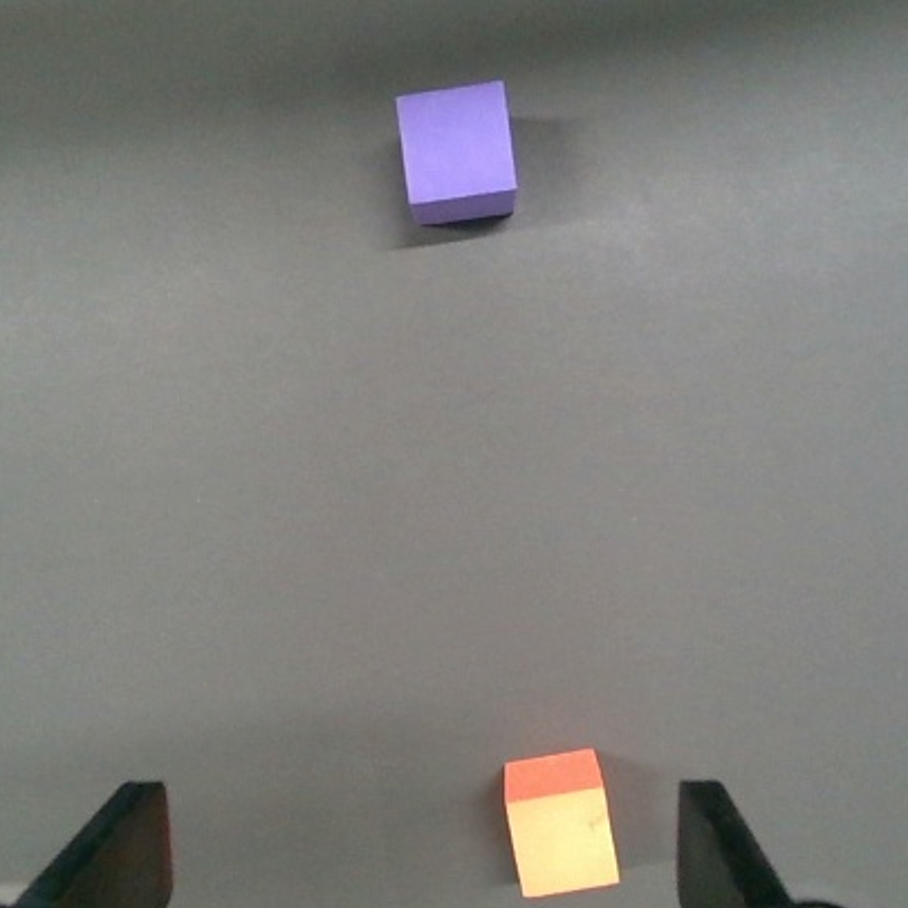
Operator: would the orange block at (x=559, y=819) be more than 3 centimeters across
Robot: Yep.
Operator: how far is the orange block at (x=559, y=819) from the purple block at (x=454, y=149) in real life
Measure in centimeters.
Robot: Close to 39.9 centimeters.
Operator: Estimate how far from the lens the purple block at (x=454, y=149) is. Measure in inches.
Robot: That's 19.0 inches.
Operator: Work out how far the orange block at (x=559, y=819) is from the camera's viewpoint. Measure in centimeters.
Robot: Somewhere near 52.9 centimeters.
